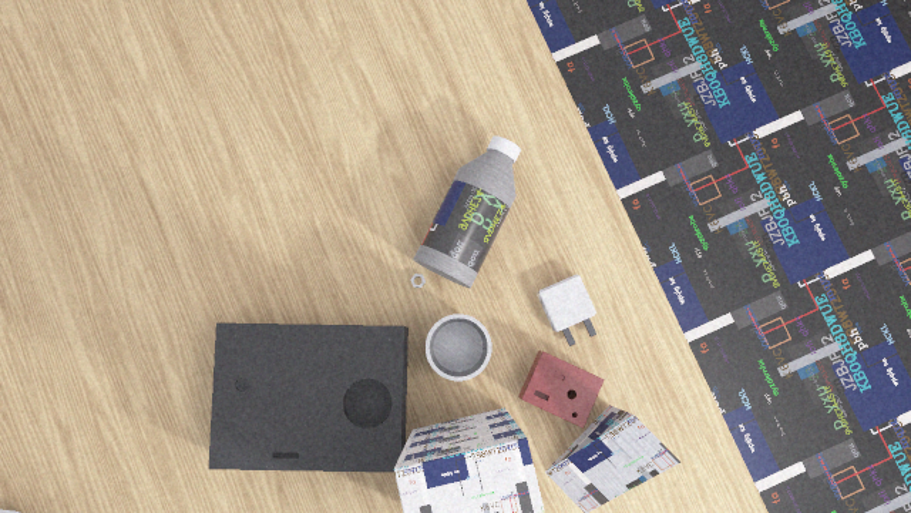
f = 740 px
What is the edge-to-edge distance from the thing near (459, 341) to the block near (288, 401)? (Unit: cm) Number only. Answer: 2.0
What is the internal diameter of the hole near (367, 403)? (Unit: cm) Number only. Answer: 4.3
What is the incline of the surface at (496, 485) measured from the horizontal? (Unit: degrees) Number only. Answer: 0
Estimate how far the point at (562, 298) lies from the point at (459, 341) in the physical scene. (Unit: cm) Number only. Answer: 10.7
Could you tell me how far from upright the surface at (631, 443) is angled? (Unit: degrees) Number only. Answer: 43
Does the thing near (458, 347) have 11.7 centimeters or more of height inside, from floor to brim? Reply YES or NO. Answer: NO
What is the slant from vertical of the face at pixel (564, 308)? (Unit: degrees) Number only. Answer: 90
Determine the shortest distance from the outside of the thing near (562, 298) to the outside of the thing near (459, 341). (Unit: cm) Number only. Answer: 6.2
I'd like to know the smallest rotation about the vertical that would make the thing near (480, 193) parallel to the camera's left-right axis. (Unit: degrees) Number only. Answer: 64
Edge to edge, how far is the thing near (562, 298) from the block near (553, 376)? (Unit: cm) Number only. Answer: 1.6
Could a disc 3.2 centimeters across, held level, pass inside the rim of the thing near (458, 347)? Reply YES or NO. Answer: YES
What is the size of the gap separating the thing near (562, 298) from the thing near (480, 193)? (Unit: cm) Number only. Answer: 6.1
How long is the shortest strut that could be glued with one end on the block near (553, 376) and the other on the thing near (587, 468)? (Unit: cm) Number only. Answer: 1.0
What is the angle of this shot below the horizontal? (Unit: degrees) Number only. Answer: 83
